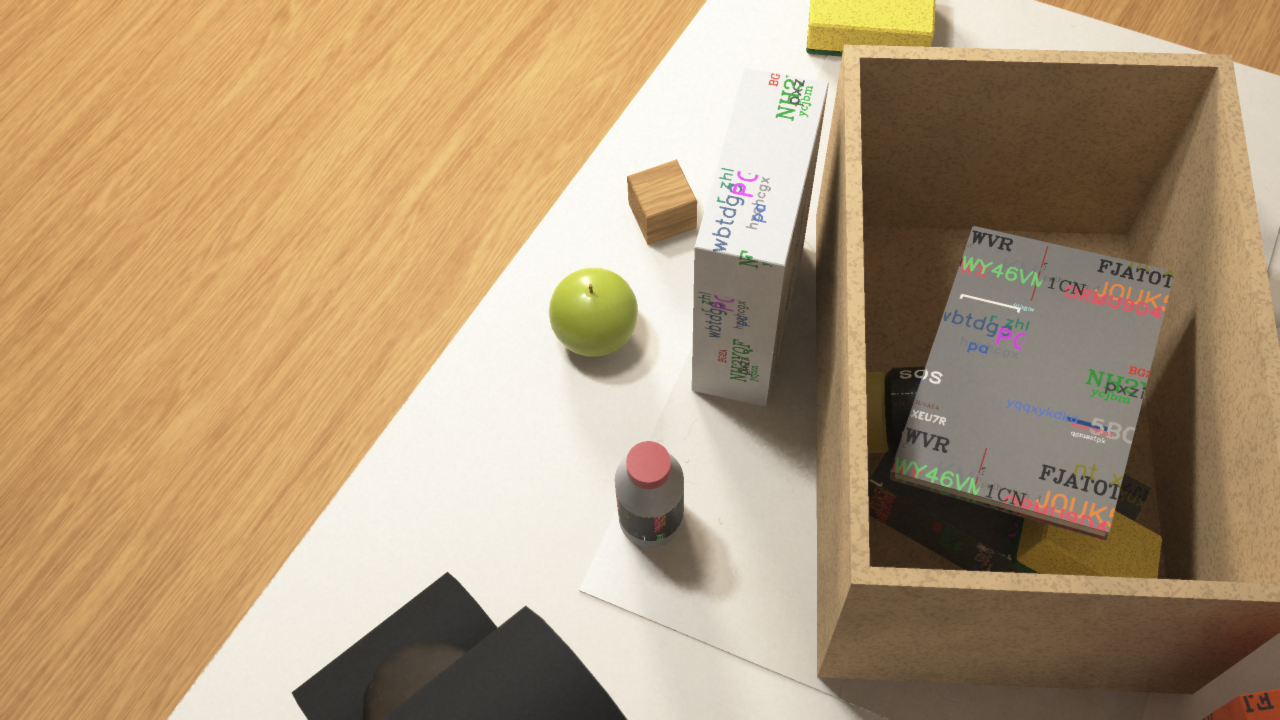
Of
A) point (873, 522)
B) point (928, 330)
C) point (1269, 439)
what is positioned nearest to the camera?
point (1269, 439)

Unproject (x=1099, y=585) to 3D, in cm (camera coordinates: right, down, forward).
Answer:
(25.8, 12.7, 80.3)

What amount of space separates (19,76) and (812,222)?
1.454 m

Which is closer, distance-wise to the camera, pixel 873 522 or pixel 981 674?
pixel 981 674

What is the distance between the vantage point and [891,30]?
3.947 ft

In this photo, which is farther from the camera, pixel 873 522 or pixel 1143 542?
pixel 873 522

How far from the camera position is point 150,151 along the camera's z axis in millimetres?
2050

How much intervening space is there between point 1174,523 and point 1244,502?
13.1 cm

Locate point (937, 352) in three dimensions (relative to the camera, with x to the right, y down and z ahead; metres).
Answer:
(0.198, -0.005, 0.952)

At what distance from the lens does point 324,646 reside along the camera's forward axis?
1.024 metres

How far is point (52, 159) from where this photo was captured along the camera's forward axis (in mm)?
2048

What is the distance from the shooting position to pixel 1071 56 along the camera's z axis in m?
0.964

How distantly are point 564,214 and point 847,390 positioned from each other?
0.390 m

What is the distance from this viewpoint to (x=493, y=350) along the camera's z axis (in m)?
1.125

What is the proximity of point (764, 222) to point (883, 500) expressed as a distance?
0.762 feet

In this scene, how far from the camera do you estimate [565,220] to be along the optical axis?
117.7cm

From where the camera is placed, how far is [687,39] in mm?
1255
